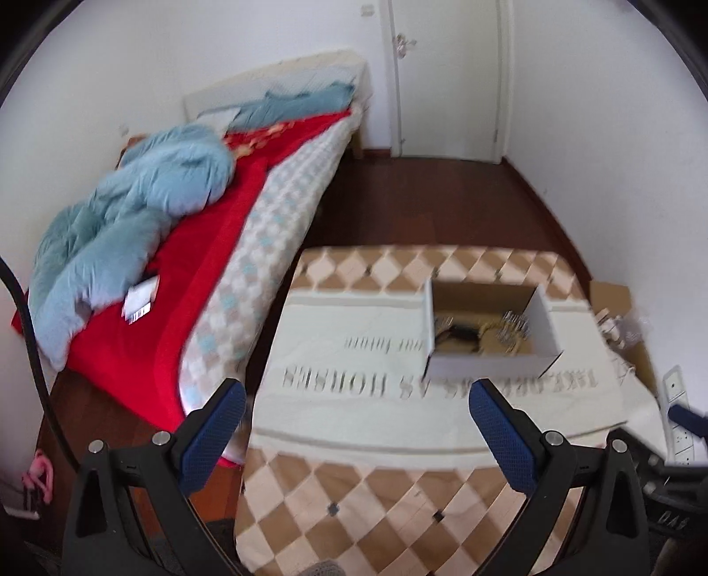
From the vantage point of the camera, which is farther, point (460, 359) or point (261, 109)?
point (261, 109)

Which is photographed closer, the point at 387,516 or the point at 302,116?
the point at 387,516

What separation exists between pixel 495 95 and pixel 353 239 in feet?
5.443

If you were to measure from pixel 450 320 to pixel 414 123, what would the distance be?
198.0 centimetres

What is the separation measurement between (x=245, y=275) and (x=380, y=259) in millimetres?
262

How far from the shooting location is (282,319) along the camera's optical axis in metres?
0.435

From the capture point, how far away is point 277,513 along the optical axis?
24.0cm

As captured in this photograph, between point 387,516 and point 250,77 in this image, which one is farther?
point 250,77

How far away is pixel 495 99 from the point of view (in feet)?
4.730

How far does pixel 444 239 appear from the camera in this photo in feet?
4.063

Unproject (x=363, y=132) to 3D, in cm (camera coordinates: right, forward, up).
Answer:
(5.6, 187.8, 134.4)

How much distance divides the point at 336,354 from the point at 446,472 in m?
0.221

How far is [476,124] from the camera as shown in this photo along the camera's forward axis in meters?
1.658

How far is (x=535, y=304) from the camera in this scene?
344 mm

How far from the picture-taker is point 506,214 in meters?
1.356

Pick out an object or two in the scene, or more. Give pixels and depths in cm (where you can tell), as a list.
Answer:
- table (398, 509): 23.7 cm
- door (447, 75): 139.5 cm
- printed cloth (354, 355): 38.1 cm
- bed (199, 248): 51.2 cm
- white cardboard box (491, 365): 29.6 cm
- black band (460, 332)

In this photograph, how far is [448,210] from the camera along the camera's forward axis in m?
1.404

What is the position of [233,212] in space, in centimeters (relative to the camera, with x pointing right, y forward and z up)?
(-29.6, 58.7, 21.4)
